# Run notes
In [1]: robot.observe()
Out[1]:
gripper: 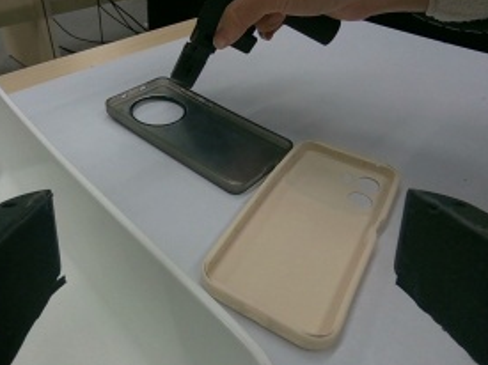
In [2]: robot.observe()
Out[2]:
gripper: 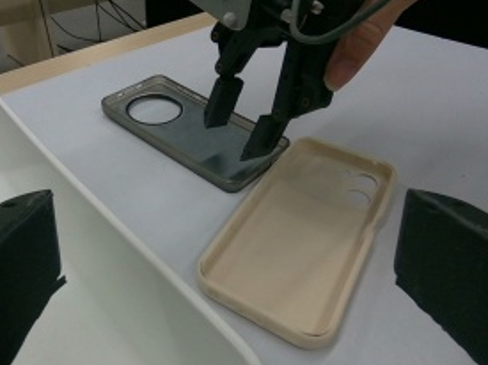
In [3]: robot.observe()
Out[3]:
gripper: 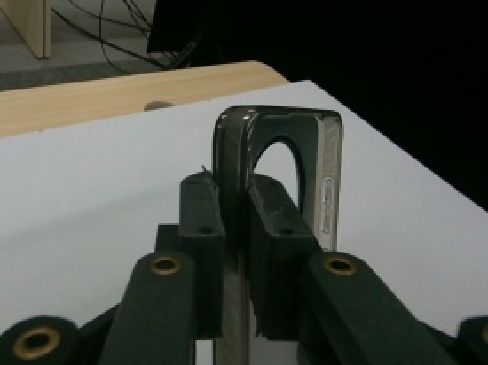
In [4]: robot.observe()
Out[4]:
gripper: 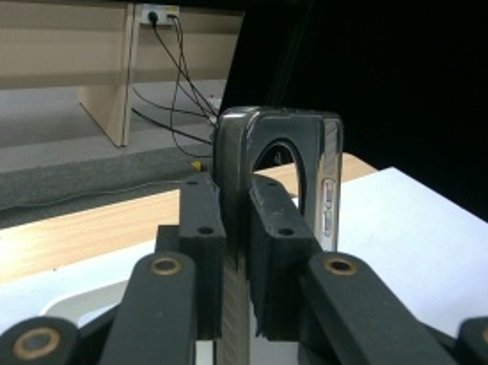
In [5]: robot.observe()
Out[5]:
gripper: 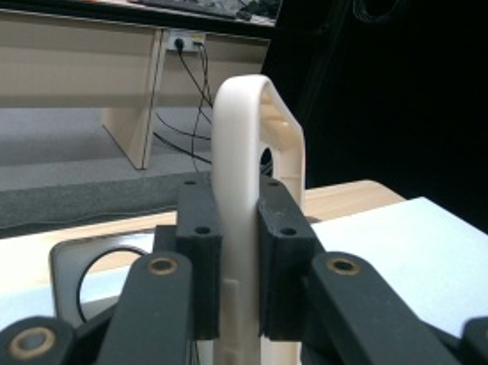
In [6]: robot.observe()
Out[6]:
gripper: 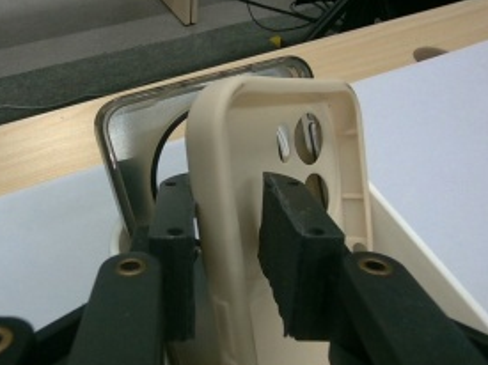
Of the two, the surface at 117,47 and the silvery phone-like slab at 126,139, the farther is the surface at 117,47.
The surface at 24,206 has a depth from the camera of 23.6 cm.
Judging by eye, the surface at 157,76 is 141.9 cm from the camera.
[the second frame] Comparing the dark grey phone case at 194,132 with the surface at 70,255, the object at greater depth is the dark grey phone case at 194,132.
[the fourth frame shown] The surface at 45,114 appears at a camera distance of 193.0 cm.
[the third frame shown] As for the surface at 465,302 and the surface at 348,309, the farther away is the surface at 465,302.
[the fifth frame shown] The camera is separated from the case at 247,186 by 9.2 cm.
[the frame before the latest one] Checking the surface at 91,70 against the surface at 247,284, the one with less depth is the surface at 247,284.
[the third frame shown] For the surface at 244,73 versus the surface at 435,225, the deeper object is the surface at 244,73.
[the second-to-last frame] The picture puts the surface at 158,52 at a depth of 154.0 cm.
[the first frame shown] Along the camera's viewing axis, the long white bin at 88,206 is 14.9 cm out.
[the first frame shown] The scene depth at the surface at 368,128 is 38.6 cm.
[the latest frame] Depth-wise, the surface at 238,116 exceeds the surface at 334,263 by 3.0 cm.
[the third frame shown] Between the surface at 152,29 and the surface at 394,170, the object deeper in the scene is the surface at 152,29.
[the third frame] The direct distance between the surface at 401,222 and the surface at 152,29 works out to 131.8 cm.
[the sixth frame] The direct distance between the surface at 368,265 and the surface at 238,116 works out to 5.3 cm.
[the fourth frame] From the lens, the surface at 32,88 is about 143.8 cm away.
